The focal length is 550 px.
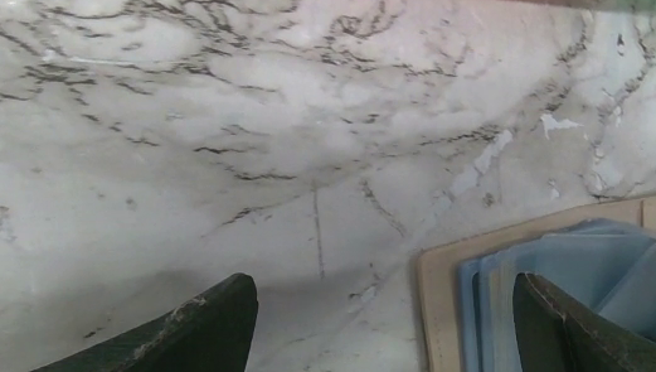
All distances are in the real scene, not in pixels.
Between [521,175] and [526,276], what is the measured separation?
7.4 centimetres

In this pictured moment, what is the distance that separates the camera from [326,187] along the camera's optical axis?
0.579 feet

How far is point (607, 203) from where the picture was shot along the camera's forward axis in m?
0.212

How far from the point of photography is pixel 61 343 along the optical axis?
160 millimetres

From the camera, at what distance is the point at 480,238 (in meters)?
0.196

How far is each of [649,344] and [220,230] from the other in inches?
4.75

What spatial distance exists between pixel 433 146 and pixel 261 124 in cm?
5.9

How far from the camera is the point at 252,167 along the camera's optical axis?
6.66 inches

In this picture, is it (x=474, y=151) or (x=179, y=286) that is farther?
(x=474, y=151)

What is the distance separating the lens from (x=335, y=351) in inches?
7.26

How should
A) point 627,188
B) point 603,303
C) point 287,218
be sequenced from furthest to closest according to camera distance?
1. point 627,188
2. point 603,303
3. point 287,218

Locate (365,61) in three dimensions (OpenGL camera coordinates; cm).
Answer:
(1.2, 3.9, -17.5)

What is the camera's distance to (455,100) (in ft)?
0.610

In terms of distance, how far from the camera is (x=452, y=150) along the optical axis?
0.616ft

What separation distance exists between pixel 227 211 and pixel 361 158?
0.045m

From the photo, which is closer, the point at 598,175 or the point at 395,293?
the point at 395,293

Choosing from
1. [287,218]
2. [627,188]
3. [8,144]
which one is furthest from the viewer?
[627,188]

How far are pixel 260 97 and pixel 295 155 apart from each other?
0.020 m

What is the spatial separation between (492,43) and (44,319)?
16.2 centimetres

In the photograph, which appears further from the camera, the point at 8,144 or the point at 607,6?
the point at 607,6

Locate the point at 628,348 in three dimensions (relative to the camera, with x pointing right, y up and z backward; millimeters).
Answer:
(50, -27, -83)

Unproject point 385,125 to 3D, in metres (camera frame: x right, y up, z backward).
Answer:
(0.019, 0.020, -0.180)

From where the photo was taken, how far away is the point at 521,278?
5.27 inches
